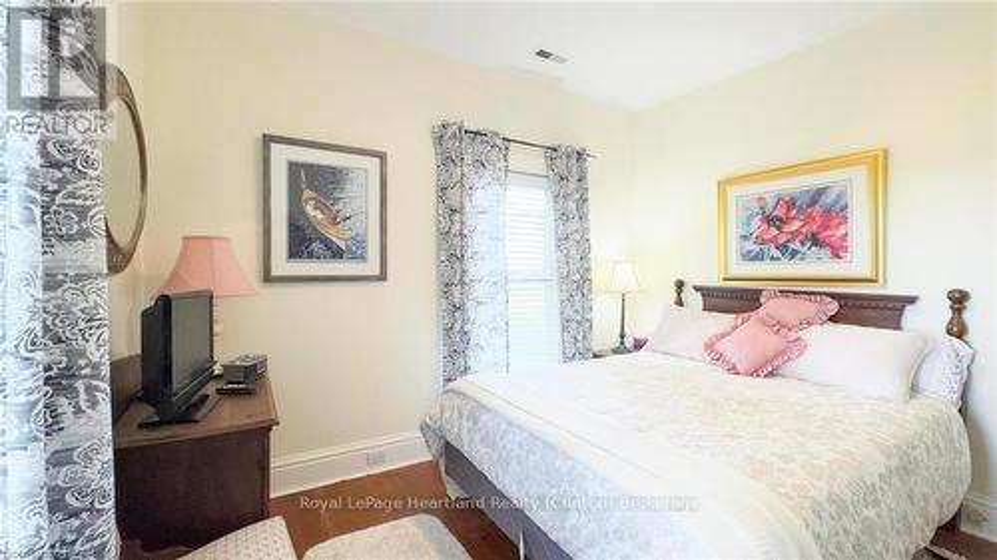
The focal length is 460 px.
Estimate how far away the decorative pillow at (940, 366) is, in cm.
227.5
